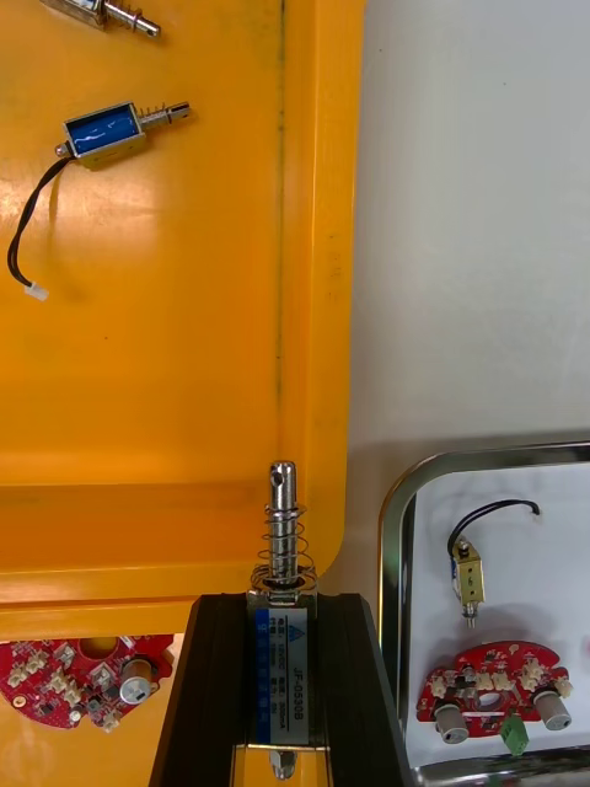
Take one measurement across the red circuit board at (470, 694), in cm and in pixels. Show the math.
Physical span ≈ 9.3 cm
Opposite edges: (416, 711), (562, 667)
Apparent span = √((562 − 416)² + (711 − 667)²) = 152 px
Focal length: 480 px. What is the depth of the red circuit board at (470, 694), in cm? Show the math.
Depth = focal length × physical span ÷ apparent span = 480 × 9.3 ÷ 152 = 29.4 cm
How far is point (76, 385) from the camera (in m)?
0.237
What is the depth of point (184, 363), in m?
0.239
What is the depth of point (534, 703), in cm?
29.6
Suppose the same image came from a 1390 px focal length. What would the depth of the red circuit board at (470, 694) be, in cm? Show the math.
Depth = focal length × physical span ÷ apparent span = 1390 × 9.3 ÷ 152 = 85.0 cm
